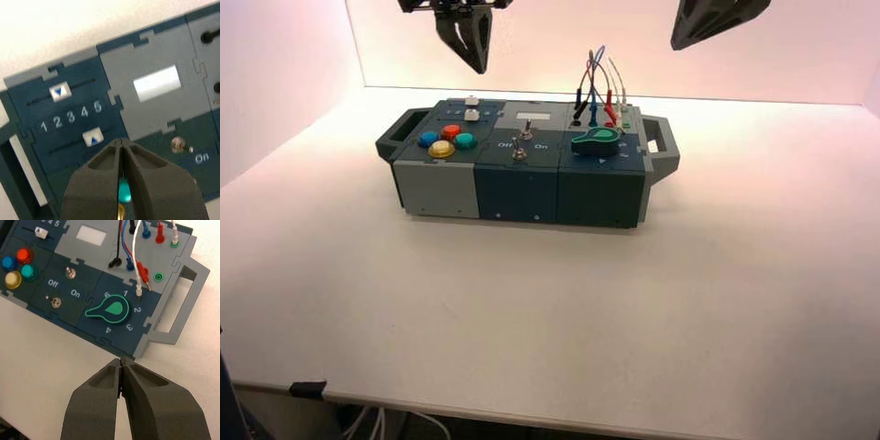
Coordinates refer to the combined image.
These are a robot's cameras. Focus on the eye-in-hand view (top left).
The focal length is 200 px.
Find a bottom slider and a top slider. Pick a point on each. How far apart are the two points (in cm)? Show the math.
Bottom slider: at (93, 136), depth ~ 20.1 cm
Top slider: at (60, 91), depth ~ 19.0 cm
Gap across the image ~ 5.4 cm
Depth gap = 20.1 - 19.0 = 1.1 cm
Straight-line distance = sqrt(gap across the image**2 + depth gap**2) = sqrt(5.4**2 + 1.1**2) = 5.5 cm
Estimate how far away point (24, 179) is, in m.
0.234
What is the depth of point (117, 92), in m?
0.211
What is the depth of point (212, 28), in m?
0.211
